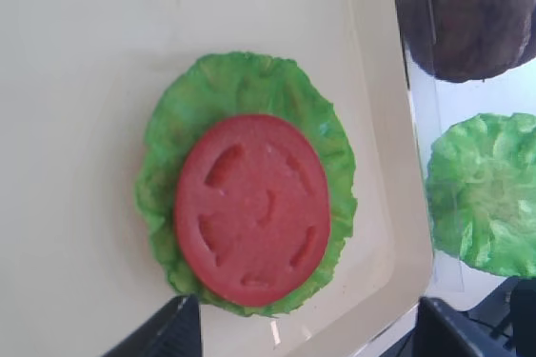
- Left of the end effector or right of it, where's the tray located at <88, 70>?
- Going by the photo, left.
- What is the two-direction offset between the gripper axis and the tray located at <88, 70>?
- It's 0.085 m left and 0.053 m up.
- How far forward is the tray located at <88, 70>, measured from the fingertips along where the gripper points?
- 0.089 m forward.
